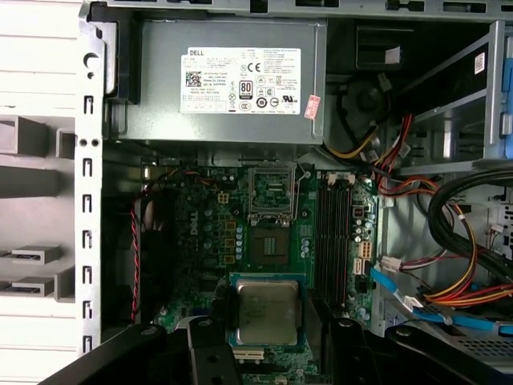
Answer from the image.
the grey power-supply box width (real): 8 cm
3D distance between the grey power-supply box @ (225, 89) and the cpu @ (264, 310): 14 cm
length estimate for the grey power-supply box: 12 cm
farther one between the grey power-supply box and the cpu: The grey power-supply box
